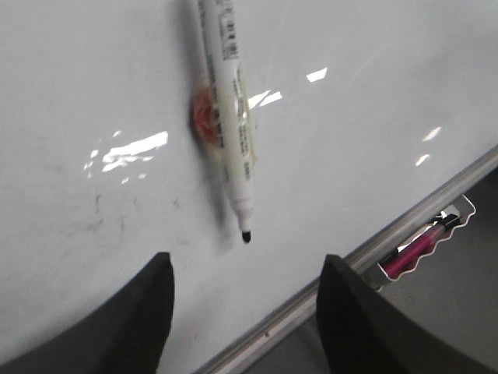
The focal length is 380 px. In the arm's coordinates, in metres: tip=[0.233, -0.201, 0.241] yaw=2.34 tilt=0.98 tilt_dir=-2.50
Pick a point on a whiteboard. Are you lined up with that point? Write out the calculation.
Whiteboard: at (374, 93)
Where the gripper would land if it went straight down: (203, 347)
Offset right in the image ≈ 0.097 m
Offset up in the image ≈ 0.153 m
Image right, in the arm's axes = (cos(yaw), sin(yaw)) = (cos(2.34), sin(2.34)) = (-0.696, 0.718)
Image up, in the arm's axes = (-sin(yaw), cos(yaw)) = (-0.718, -0.696)
Move = offset right * image right + offset up * image up = 0.097 * (-0.696, 0.718) + 0.153 * (-0.718, -0.696) = (-0.177, -0.037) m
New position = tip + move = (0.233, -0.201) + (-0.177, -0.037) = (0.056, -0.238) m
Distance to move = sqrt((-0.177)^2 + (-0.037)^2) = 0.181 m
Lined up (within 0.02 m)? 0.181 >= 0.02, so no
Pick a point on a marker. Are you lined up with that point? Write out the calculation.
Marker: at (230, 107)
Where the gripper would land if it went straight down: (203, 347)
Offset right in the image ≈ -0.006 m, ignoring height (the point only appears right of the landing spot because of the viewpoint)
Offset up in the image ≈ 0.081 m
Image right, in the arm's axes = (cos(yaw), sin(yaw)) = (cos(2.34), sin(2.34)) = (-0.696, 0.718)
Image up, in the arm's axes = (-sin(yaw), cos(yaw)) = (-0.718, -0.696)
Move = offset right * image right + offset up * image up = -0.006 * (-0.696, 0.718) + 0.081 * (-0.718, -0.696) = (-0.054, -0.061) m
New position = tip + move = (0.233, -0.201) + (-0.054, -0.061) = (0.179, -0.262) m
Distance to move = sqrt((-0.054)^2 + (-0.061)^2) = 0.081 m
Lined up (within 0.02 m)? 0.081 >= 0.02, so no
